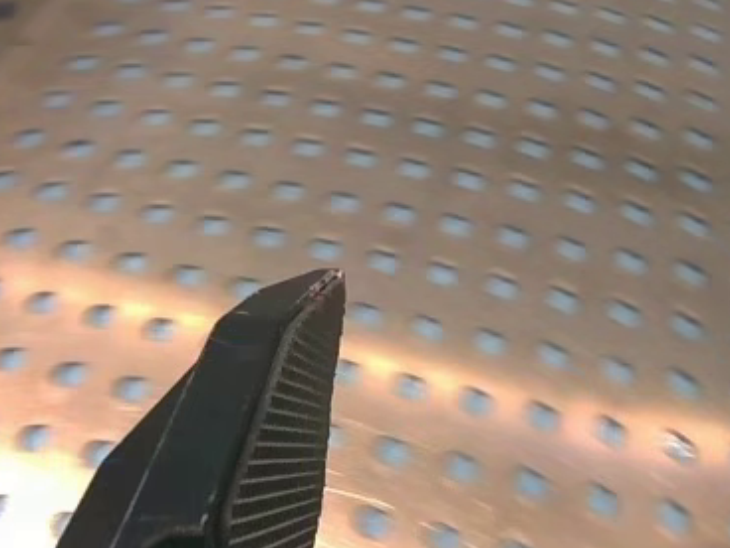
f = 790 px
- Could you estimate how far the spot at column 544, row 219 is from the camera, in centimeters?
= 22
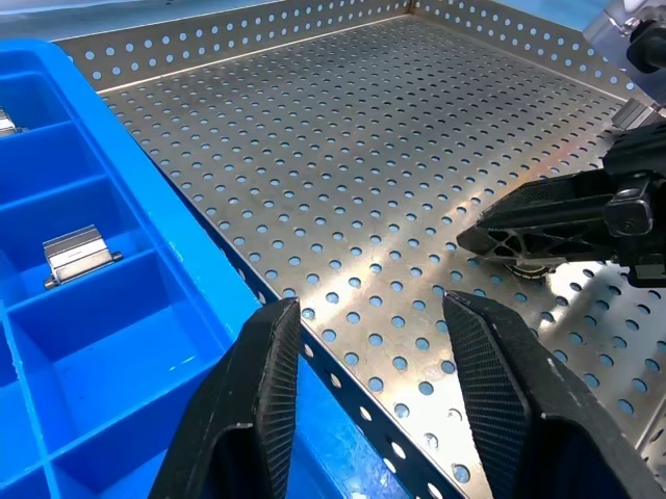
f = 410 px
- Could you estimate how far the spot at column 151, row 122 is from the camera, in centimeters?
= 33
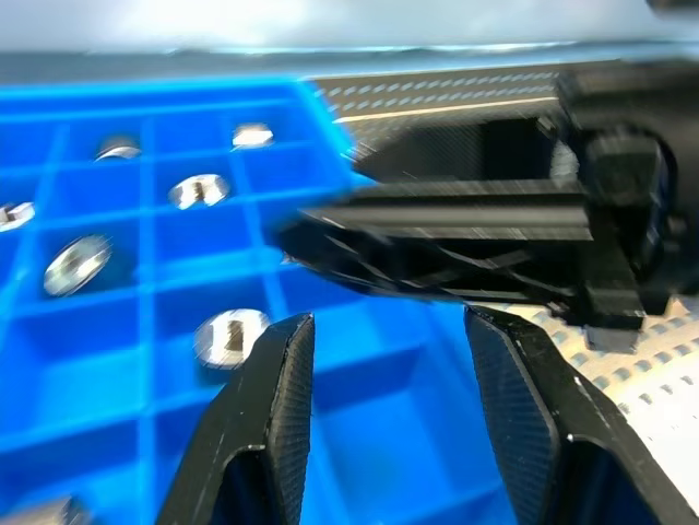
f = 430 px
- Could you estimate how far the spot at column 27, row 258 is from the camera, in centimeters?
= 18
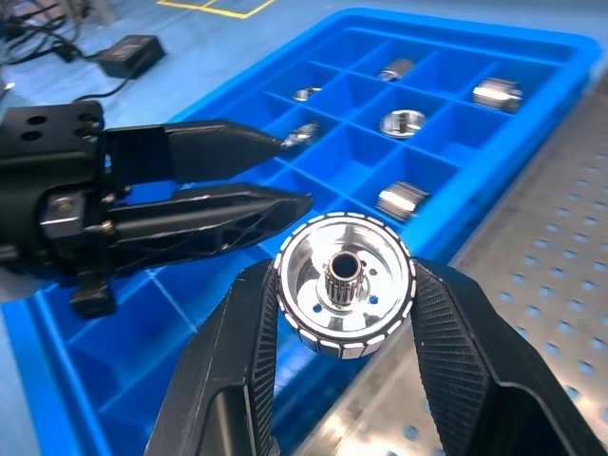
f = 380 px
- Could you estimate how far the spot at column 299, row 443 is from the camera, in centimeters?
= 17
